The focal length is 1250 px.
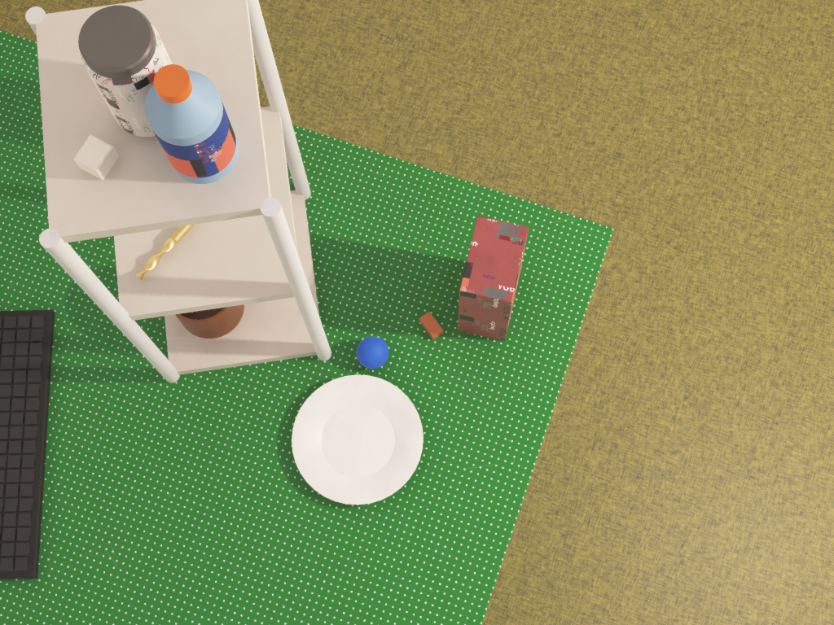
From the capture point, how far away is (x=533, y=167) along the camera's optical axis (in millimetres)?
2637

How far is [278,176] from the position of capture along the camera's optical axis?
1.458 meters

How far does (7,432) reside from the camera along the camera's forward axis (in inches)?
64.89

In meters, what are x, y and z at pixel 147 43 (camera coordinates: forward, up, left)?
(1.066, 0.229, 0.229)

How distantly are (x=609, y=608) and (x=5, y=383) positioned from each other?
1.248m

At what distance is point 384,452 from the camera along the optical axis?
1643 millimetres

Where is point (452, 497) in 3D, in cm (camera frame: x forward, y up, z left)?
(162.8, -24.1, -4.6)

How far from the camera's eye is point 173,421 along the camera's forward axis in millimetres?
1665

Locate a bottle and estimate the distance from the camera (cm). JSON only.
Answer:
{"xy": [191, 124], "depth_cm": 106.8}

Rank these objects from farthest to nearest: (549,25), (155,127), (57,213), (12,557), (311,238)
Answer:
(549,25), (311,238), (12,557), (57,213), (155,127)

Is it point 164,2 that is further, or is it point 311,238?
point 311,238

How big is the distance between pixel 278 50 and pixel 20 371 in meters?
1.260

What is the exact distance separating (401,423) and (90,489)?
417 mm

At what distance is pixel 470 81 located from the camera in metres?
2.696

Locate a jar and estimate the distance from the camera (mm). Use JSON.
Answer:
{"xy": [123, 62], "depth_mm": 1062}

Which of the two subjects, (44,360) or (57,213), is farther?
(44,360)

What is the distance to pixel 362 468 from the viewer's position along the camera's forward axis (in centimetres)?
163.8

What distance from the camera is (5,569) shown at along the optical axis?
1.598 metres

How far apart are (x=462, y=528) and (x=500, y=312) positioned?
0.287 metres
